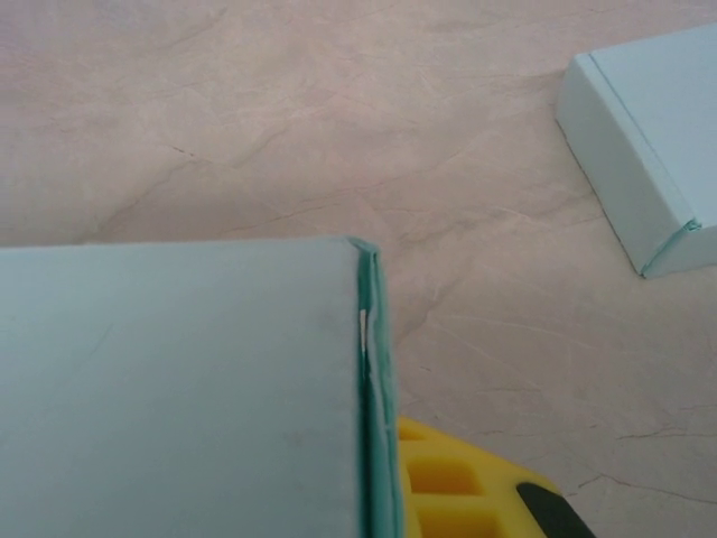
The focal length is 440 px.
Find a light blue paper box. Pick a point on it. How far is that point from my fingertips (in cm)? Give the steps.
Where the fingertips would meet: pixel (360, 436), depth ≈ 9.3 cm
Light blue paper box: pixel (635, 101), depth ≈ 18.9 cm
Ahead = object depth - fingertip depth = 18.9 - 9.3 = 9.6 cm
Right of the fingertips ≈ 12.1 cm
Down from the fingertips ≈ -10.8 cm
Distance = √(ahead² + right² + down²) = √(9.6² + 12.1² + (-10.8)²) = 18.8 cm
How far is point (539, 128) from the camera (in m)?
0.24
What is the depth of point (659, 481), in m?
0.16
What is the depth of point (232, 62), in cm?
30.2
